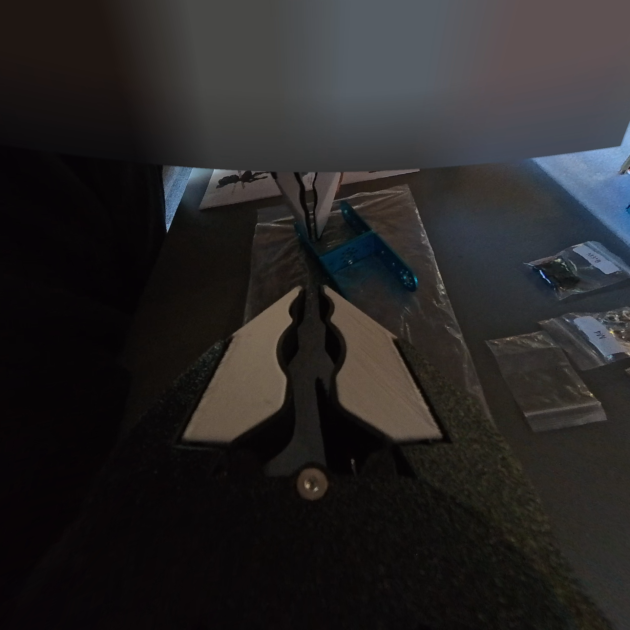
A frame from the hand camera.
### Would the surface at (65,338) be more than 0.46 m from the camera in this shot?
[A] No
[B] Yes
A

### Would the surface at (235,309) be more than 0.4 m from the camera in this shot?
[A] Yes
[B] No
B

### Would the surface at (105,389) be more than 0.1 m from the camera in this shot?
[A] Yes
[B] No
A

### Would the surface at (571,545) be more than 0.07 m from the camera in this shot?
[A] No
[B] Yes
B

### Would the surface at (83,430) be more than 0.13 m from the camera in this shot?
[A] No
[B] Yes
B

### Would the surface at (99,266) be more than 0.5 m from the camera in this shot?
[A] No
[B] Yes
A

